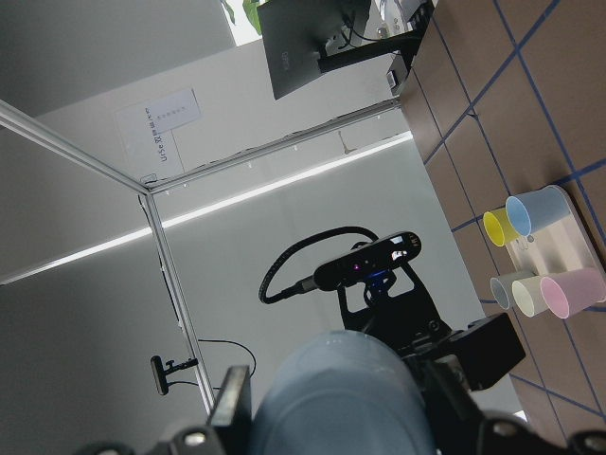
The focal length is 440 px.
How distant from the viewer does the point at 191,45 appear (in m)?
2.824

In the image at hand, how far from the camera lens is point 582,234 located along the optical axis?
753 millimetres

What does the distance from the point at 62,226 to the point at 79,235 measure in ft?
0.403

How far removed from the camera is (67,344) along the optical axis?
2.535 metres

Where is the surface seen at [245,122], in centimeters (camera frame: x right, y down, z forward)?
(-36.3, -65.9, 272.6)

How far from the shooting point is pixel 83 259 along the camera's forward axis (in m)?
2.590

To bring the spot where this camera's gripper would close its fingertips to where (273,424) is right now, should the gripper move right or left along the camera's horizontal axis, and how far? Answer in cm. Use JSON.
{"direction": "left", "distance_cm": 2.3}

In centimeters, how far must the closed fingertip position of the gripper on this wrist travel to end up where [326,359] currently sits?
1.1

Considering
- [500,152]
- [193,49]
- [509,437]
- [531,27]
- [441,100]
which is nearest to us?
[509,437]

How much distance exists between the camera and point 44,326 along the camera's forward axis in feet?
8.386

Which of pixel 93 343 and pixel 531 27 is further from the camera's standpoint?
pixel 93 343

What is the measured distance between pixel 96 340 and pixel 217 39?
1990 mm

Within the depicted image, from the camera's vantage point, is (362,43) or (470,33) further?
(362,43)

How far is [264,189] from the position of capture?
2578 millimetres

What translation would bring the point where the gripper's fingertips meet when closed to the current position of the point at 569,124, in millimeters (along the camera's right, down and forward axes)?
(408, -223, 533)

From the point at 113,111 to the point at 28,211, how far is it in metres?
0.794

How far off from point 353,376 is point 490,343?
162 millimetres

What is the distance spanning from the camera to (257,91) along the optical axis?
2.749 m

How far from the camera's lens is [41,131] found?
0.861 m

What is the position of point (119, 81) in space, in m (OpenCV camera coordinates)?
(-1.179, -0.946, 2.806)

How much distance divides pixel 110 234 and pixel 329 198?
131.5 cm

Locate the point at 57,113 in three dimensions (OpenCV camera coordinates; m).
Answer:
(-1.567, -0.735, 2.782)

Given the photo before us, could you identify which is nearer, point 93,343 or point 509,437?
point 509,437

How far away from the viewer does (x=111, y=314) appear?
2.542 meters

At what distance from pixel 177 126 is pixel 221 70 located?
17.70 inches

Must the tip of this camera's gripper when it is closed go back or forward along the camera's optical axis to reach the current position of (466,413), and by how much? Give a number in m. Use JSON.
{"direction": "back", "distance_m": 0.042}

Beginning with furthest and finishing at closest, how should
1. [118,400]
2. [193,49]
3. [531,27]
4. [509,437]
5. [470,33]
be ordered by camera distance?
[193,49]
[118,400]
[470,33]
[531,27]
[509,437]
